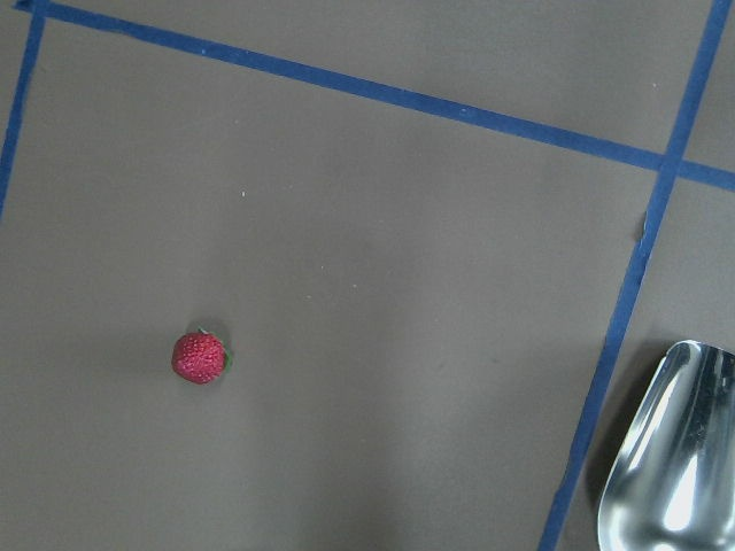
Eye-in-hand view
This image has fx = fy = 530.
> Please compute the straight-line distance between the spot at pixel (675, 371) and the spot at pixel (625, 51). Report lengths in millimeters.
185 millimeters.
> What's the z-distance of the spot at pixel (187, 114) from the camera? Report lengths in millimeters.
332 millimeters.
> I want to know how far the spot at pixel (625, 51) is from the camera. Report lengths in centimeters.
30.4 centimeters.
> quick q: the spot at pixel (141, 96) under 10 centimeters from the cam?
No.
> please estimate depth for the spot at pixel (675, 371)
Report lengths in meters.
0.302 meters.
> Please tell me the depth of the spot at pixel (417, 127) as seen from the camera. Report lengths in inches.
12.5 inches.
